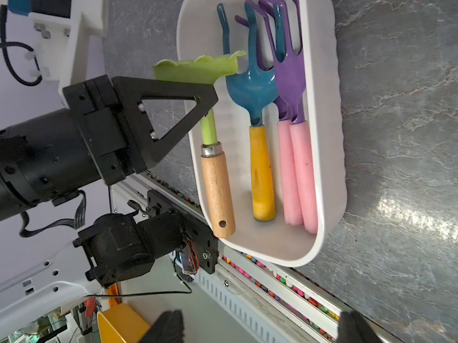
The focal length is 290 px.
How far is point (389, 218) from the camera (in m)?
0.26
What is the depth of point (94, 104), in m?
0.19
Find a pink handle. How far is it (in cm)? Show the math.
Location: (300, 130)
Endpoints: (299, 123), (312, 233)
Size in the image = sqrt((312 - 299)^2 + (233 - 123)^2) = 111 px
Actual size: about 9.9 cm
Depth = focal length * actual size / size in the image = 290 * 9.9 / 111 = 25.9 cm
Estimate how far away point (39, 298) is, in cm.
35.3
